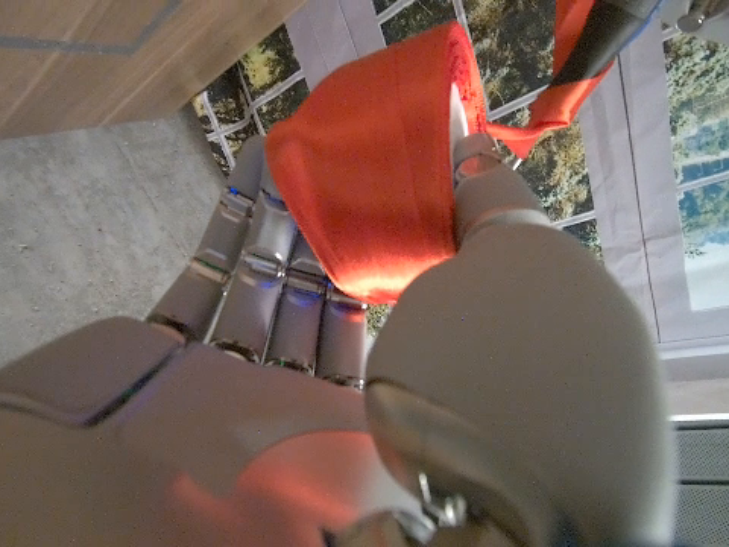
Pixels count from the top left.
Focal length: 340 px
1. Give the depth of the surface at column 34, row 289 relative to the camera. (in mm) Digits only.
448
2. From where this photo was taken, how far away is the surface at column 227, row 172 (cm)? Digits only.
75
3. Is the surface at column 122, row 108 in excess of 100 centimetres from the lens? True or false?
False
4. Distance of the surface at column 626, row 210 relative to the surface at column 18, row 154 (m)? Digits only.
0.94
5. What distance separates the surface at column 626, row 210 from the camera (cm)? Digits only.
58
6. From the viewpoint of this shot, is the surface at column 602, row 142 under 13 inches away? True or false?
False
